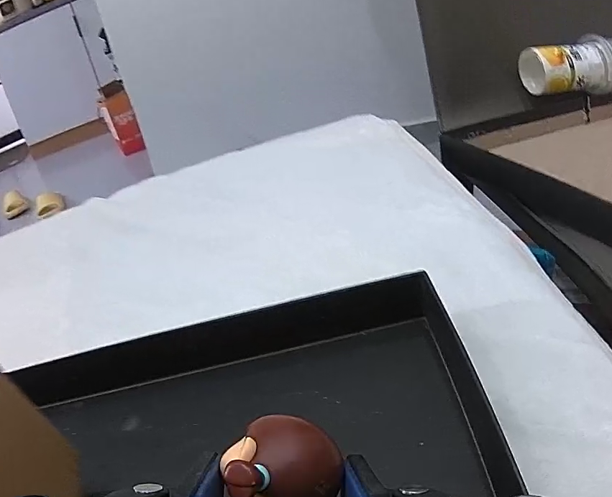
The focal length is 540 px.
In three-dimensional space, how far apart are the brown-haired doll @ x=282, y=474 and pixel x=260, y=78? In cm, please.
Roughly 137.5 centimetres in a straight line.
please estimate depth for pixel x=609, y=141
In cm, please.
51.1 centimetres from the camera.
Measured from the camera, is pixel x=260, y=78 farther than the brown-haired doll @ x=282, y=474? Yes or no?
Yes
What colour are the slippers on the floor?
Pale yellow
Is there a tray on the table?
Yes, there is a tray on the table.
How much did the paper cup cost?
Can't tell from the photo
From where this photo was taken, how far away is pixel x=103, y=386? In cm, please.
29.2 centimetres, roughly.
